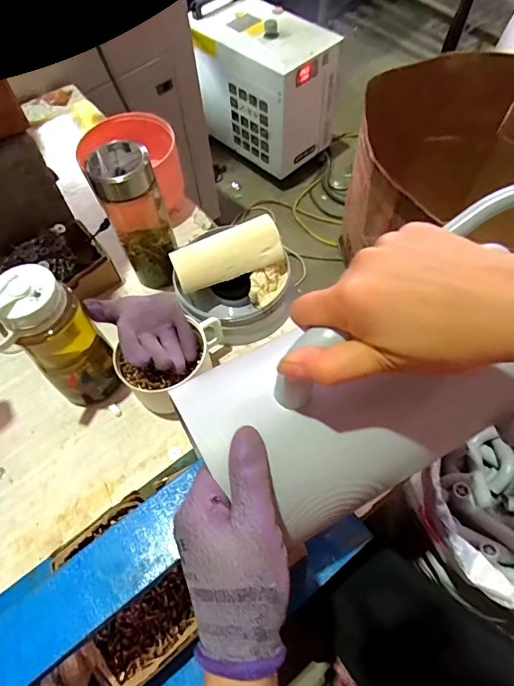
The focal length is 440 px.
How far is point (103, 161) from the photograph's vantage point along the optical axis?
1.613 feet

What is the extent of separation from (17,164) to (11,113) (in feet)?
0.20

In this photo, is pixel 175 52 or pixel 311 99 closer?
pixel 175 52

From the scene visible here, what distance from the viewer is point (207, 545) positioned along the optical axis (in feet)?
0.79

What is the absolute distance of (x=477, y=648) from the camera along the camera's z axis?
1.513 ft

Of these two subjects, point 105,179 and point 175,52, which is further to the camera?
point 175,52

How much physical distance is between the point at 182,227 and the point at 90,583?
530 mm

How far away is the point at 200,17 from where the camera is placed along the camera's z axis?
1.53 m

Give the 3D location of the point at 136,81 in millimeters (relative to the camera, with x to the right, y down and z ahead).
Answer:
(-289, -625, 1070)

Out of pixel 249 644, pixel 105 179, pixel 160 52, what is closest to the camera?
pixel 249 644

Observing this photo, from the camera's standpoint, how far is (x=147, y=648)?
1.239 feet

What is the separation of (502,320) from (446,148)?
1366 millimetres

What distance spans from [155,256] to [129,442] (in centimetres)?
25.5

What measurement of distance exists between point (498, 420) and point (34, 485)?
50.5cm

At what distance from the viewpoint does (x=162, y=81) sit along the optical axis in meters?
1.11

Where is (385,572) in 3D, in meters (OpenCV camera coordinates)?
(0.151, 0.270, 0.504)

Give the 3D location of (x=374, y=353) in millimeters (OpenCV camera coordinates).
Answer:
(64, 6, 237)

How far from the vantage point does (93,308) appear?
50.3 cm

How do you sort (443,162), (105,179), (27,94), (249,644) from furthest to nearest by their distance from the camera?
(443,162), (27,94), (105,179), (249,644)

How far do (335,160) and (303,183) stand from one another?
0.497 feet

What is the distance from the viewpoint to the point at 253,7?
1535mm

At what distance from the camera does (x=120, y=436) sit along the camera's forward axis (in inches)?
21.25

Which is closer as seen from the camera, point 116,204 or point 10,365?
point 116,204
